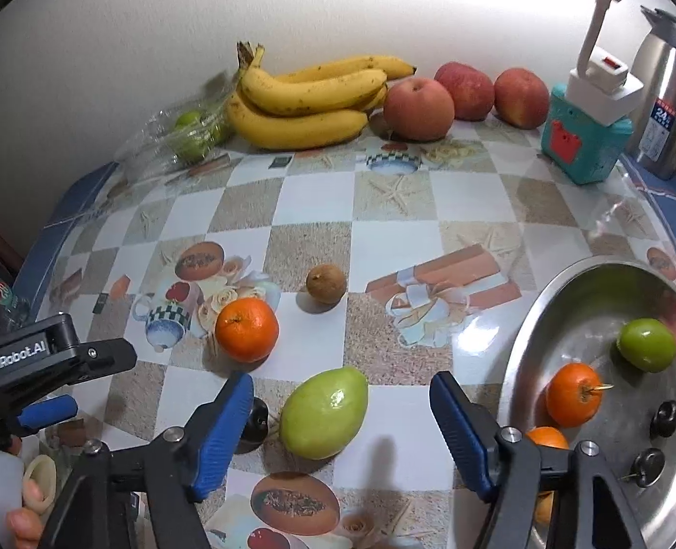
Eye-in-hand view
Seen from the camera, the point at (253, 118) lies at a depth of 291 mm.
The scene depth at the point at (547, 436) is 101 mm.
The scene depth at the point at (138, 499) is 130 mm.
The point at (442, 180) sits 239 mm from the camera.
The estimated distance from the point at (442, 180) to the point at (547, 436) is 211 mm.
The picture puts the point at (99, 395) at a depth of 184 mm.
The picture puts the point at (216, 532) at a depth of 119 mm.
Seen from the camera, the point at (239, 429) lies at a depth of 89 mm.
